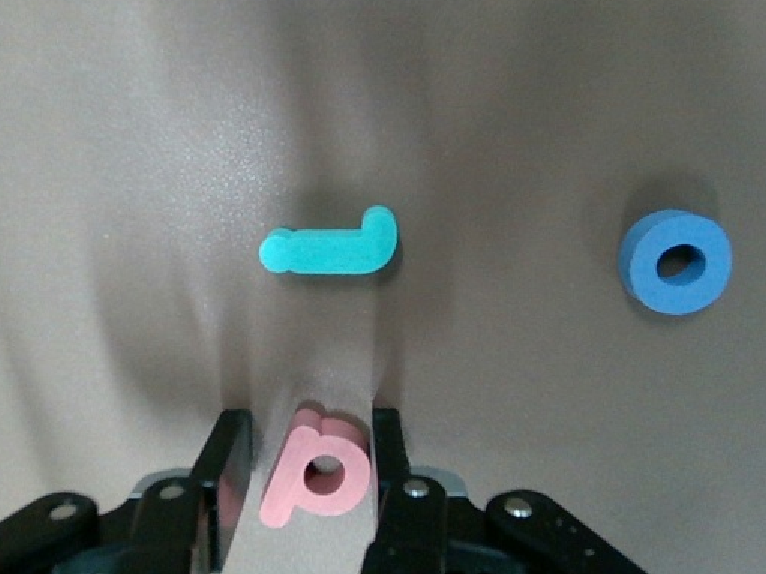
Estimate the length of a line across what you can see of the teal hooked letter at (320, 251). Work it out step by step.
Real span ≈ 3.3 cm
Opposite edges: (263, 265), (398, 234)
Span in pixels = √((398 - 263)² + (265 - 234)²) = 139 px
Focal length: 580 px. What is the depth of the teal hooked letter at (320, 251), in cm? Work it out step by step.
Distance from the camera = focal length × real span / span in pixels = 580 × 3.3 / 139 = 13.8 cm
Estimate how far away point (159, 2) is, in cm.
13.7
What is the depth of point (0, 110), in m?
0.144
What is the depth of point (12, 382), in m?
0.160
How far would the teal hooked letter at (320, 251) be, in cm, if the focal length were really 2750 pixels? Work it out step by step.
Distance from the camera = focal length × real span / span in pixels = 2750 × 3.3 / 139 = 65.3 cm
